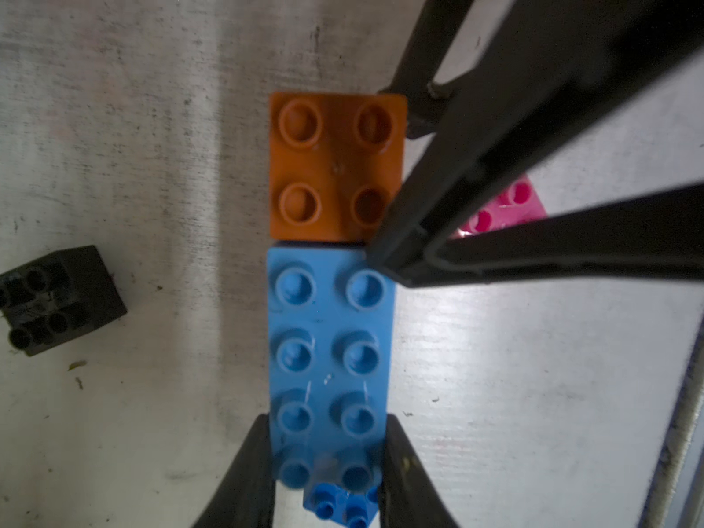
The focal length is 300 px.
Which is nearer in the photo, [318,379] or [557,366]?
[318,379]

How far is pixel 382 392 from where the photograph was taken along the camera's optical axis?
8.3 centimetres

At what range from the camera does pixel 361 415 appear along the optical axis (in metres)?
0.084

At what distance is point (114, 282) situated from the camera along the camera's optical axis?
0.121 m

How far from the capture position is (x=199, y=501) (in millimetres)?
143

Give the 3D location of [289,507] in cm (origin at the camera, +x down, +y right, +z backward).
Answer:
(11.8, -3.3, -14.9)

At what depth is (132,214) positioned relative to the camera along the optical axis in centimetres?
11.7

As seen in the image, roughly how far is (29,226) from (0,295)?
3.0 centimetres

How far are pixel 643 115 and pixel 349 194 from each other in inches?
5.51

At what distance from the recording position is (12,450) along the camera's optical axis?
129 millimetres

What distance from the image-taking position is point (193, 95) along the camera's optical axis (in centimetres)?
11.2

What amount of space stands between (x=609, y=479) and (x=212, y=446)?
204 millimetres

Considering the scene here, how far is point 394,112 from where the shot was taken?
0.072 m

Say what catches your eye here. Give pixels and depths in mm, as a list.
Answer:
- orange brick [336,166]: 74 mm
- long light blue brick [329,347]: 80 mm

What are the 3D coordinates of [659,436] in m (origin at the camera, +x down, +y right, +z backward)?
(0.082, 0.154, -0.163)

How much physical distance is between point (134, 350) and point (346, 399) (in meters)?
0.109

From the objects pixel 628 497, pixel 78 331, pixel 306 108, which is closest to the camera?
pixel 306 108

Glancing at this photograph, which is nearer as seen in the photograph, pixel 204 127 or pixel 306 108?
pixel 306 108
